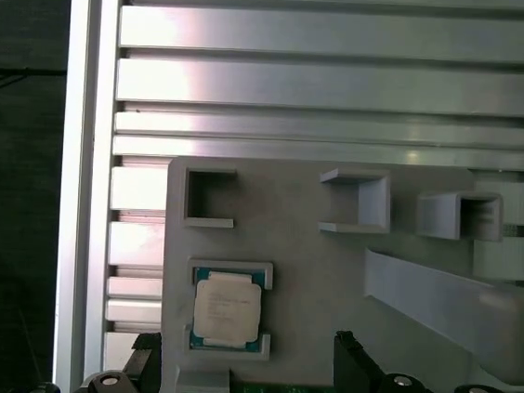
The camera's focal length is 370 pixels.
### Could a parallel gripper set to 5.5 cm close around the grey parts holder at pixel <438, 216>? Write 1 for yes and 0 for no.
1

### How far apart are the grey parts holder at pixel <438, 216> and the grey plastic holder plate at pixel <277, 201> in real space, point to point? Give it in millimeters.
Looks like 104 mm.

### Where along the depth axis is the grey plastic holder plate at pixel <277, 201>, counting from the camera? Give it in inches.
That's 10.2 in.

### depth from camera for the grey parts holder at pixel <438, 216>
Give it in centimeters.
I'd say 23.6 cm.

